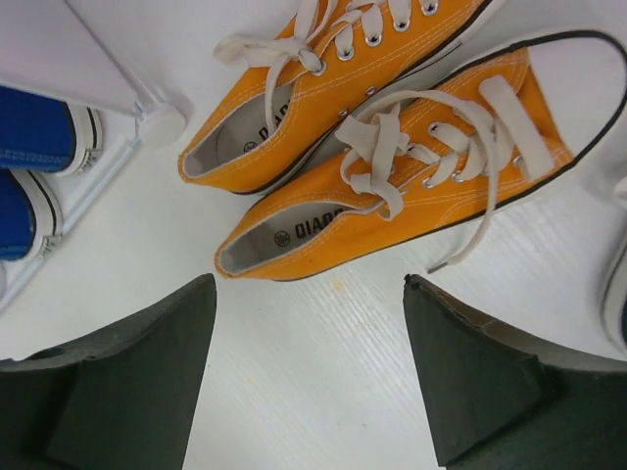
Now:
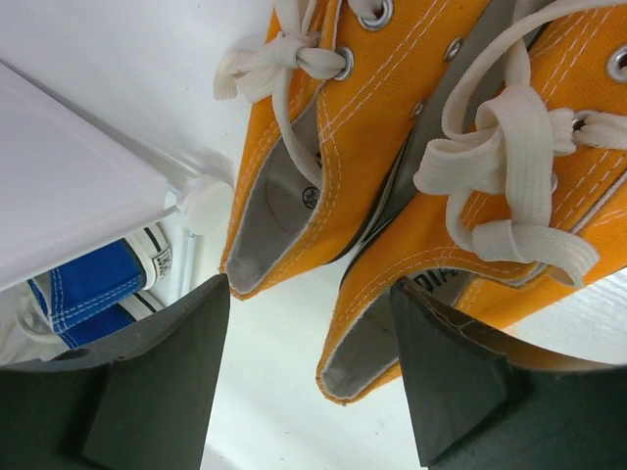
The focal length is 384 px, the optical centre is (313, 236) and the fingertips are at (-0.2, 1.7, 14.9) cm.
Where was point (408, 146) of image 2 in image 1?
[329, 135]
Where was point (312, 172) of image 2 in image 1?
[271, 120]
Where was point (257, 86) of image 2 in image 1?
[261, 58]
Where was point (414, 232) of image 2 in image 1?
[318, 180]
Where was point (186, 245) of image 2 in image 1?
[122, 153]
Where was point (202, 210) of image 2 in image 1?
[158, 128]
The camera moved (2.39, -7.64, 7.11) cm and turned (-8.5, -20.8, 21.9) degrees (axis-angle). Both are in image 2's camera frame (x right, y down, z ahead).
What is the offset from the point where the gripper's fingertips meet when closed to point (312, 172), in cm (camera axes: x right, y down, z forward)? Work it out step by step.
In image 1: (271, 120)
Lens distortion: small
With the camera's turn undone = (271, 120) rotated by (8.5, 20.8, -21.9) degrees = (356, 53)
Parallax in y = 53 - 172 = -119 px
Pixels from centre = 53 - 236 = -183 px
Depth = (focal length * move down - pixels from centre * move ahead) / parallax = (384 * (-7.64) - (-183) * 7.11) / (-119) = (-2933.76 - (-1301.13)) / (-119) = -1632.63 / (-119) = 13.7 cm
Right of the camera = (x - centre x) * depth / focal length = (312 - 313) * 13.7 / 384 = 0.0 cm
Down from the camera = (y - centre y) * depth / focal length = (172 - 236) * 13.7 / 384 = -2.3 cm
Offset = (right, down, depth) - fingertips = (0.0, -2.3, 13.7) - (-0.2, 1.7, 14.9) = (0.2, -4.0, -1.2) cm
If I closed now, would that point be between the fingertips? no
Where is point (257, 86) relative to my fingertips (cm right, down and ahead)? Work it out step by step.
In image 1: (261, 58)
Lens distortion: small
With the camera's turn undone = (261, 58) rotated by (8.5, 20.8, -21.9) degrees = (321, -4)
Parallax in y = -4 - 86 = -90 px
Pixels from centre = -4 - 236 = -240 px
Depth = (focal length * move down - pixels from centre * move ahead) / parallax = (384 * (-7.64) - (-240) * 7.11) / (-90) = (-2933.76 - (-1706.4)) / (-90) = -1227.36 / (-90) = 13.6 cm
Right of the camera = (x - centre x) * depth / focal length = (257 - 313) * 13.6 / 384 = -2.0 cm
Down from the camera = (y - centre y) * depth / focal length = (86 - 236) * 13.6 / 384 = -5.3 cm
Offset = (right, down, depth) - fingertips = (-2.0, -5.3, 13.6) - (-0.2, 1.7, 14.9) = (-1.8, -7.0, -1.3) cm
If I closed now, would that point be between the fingertips? no
